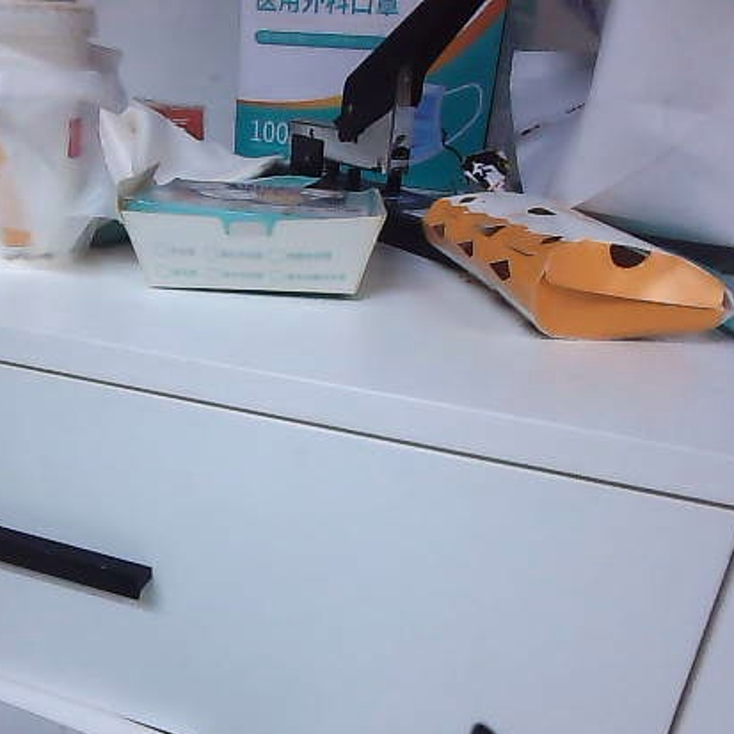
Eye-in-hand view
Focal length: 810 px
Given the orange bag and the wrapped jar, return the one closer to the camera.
The nearer one is the orange bag.
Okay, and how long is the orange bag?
It comes to about 0.150 m.
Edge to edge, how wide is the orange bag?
0.054 m
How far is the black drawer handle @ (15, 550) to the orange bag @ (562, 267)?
Around 0.274 m, point to point.
